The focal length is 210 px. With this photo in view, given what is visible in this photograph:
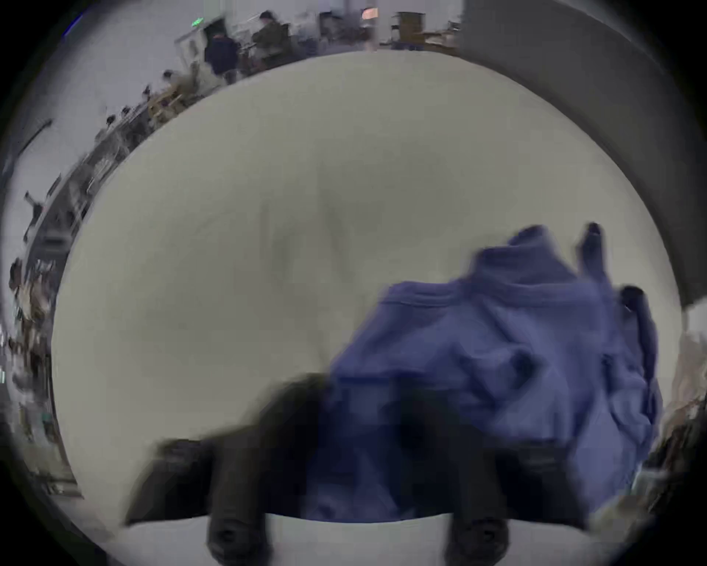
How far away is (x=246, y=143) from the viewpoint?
0.222 meters

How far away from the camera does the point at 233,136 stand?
24.1 centimetres

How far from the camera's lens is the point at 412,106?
8.79 inches

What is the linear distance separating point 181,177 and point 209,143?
0.292 feet

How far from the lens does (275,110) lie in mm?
262

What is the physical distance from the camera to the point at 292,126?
0.222m

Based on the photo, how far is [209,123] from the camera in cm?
31.3

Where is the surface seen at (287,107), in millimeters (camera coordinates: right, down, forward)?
(-112, -296, 260)

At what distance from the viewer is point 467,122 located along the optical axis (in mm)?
204

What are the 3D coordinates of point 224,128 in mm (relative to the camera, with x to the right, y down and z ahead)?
(-243, -292, 272)

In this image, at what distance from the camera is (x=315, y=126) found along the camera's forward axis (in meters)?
0.215

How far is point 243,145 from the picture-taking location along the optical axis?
8.73 inches

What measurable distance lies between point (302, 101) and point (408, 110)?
0.186 m

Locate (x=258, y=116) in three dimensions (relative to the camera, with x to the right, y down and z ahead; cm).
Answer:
(-16.5, -29.1, 26.3)
